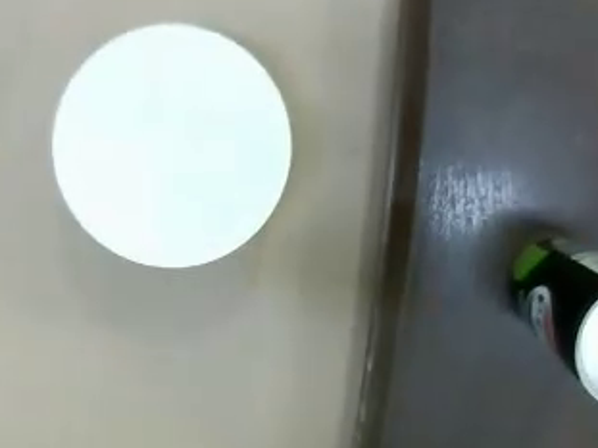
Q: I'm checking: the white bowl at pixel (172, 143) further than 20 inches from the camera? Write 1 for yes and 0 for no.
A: 0
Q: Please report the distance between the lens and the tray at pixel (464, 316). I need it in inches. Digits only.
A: 14.5
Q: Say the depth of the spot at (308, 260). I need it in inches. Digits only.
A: 14.6
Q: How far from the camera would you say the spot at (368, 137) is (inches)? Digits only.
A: 14.2
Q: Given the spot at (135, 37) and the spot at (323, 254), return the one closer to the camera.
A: spot at (135, 37)
